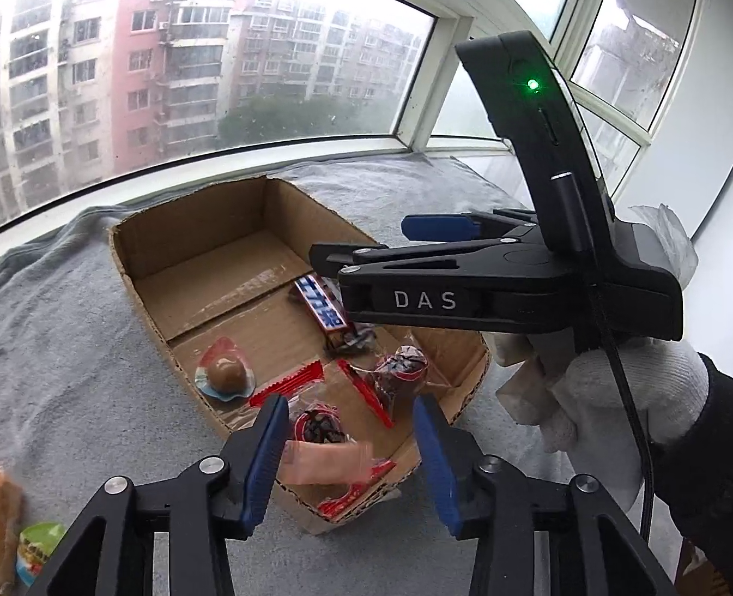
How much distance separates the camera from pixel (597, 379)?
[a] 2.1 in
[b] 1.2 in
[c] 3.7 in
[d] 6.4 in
c
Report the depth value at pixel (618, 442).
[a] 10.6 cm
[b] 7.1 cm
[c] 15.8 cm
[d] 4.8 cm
a
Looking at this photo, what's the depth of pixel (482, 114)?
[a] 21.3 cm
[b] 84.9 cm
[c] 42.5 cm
b
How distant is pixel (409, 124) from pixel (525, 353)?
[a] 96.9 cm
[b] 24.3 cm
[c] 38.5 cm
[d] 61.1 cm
d
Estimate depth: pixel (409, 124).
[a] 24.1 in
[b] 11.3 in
a
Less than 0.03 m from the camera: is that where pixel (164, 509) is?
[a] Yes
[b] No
b
